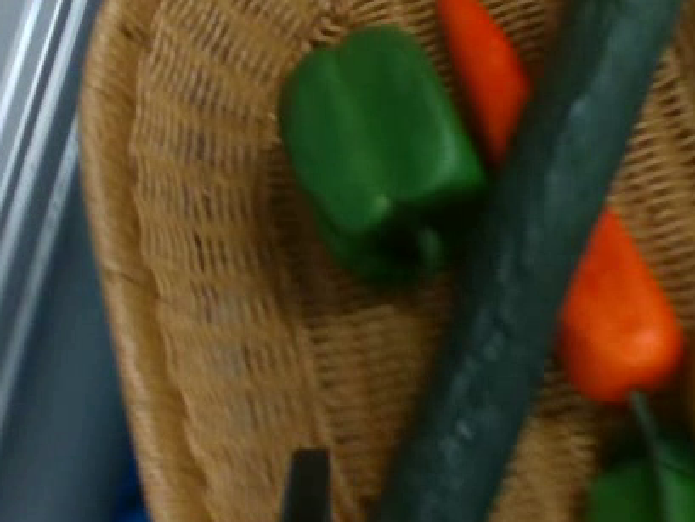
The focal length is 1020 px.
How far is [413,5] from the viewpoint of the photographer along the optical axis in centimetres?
43.4

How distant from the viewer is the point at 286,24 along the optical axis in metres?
0.439

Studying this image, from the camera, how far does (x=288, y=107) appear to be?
371 mm

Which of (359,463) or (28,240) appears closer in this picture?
(359,463)

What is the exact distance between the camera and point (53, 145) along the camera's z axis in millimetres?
501

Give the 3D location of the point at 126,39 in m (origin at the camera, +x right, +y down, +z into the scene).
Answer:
(-0.082, -0.082, 0.390)

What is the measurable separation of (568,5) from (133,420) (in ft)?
0.662

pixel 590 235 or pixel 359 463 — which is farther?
pixel 359 463

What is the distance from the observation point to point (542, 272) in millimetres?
312

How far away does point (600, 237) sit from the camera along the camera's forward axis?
340 mm

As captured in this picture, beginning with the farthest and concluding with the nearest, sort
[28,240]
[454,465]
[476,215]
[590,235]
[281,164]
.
[28,240]
[281,164]
[476,215]
[590,235]
[454,465]

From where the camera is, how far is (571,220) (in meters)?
0.317

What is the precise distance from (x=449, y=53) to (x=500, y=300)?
0.148m

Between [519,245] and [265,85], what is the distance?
0.165 metres

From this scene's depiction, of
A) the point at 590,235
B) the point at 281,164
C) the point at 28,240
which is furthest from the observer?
the point at 28,240

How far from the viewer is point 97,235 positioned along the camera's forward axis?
0.358 meters

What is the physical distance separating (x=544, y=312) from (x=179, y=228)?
15.6 centimetres

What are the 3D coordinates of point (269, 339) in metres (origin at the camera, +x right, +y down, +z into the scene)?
(-0.030, 0.030, 0.399)

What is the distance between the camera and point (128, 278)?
357 mm

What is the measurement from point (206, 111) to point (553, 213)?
0.553 ft

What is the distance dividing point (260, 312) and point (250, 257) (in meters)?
0.024

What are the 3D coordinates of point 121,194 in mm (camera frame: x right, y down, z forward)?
(-81, -24, 373)

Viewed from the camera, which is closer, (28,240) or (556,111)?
(556,111)
